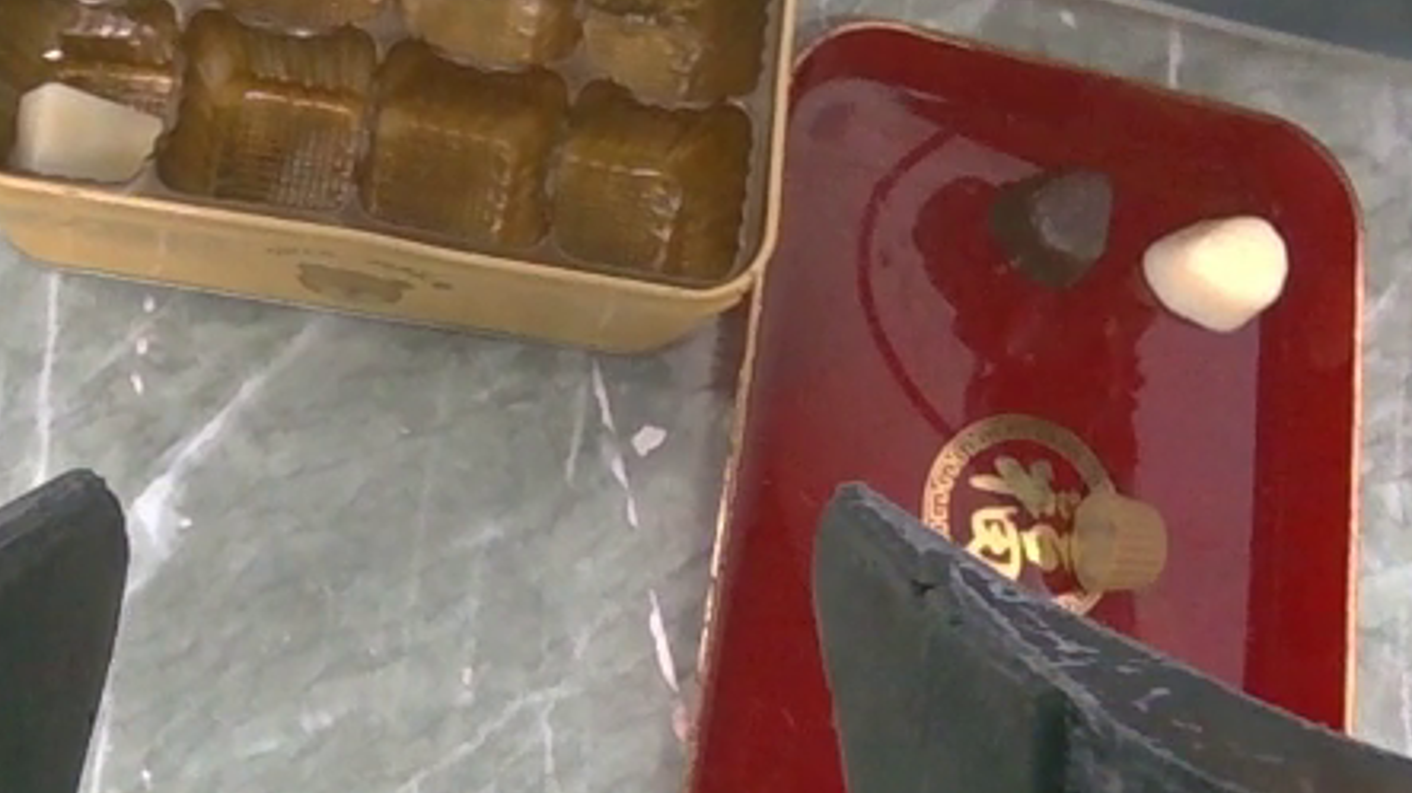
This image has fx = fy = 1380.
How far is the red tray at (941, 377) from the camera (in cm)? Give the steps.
True size: about 16.4 cm
Edge pixels: (726, 494), (1348, 580)
Size in pixels = sqrt((1348 - 726)^2 + (580 - 494)^2) = 628 px
Distance from the camera = focal length * true size / size in pixels = 1380 * 16.4 / 628 = 36.0 cm
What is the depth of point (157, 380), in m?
0.330
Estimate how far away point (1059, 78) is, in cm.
37.1
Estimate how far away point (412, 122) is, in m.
0.331
